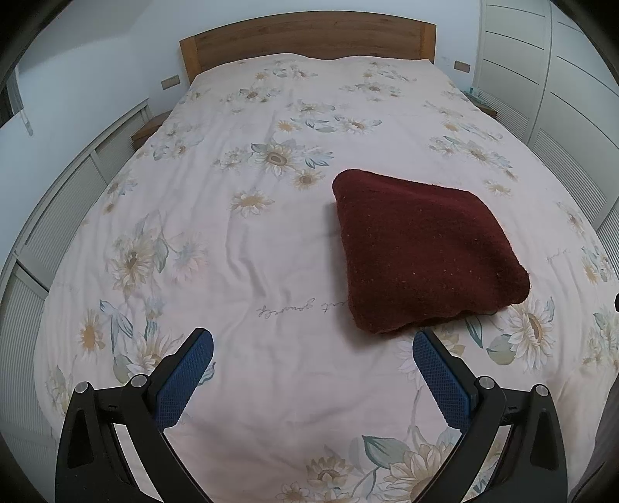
Question: What is the depth value of the spot at (288,168)?
A. 48 cm B. 98 cm
Answer: A.

Question: Determine whether the spot at (207,194) is positioned at a distance of less than 60 cm from the camera.
A. Yes B. No
Answer: A.

Question: Is it the case that the spot at (290,60) lies farther from the camera than the spot at (426,255)?
A. No B. Yes
Answer: B.

Question: Checking: how far is the spot at (503,207) from my camera right now?
A. 38 cm B. 21 cm
Answer: A.

Question: please estimate depth for the spot at (334,408)
A. 33 cm B. 23 cm
Answer: B.

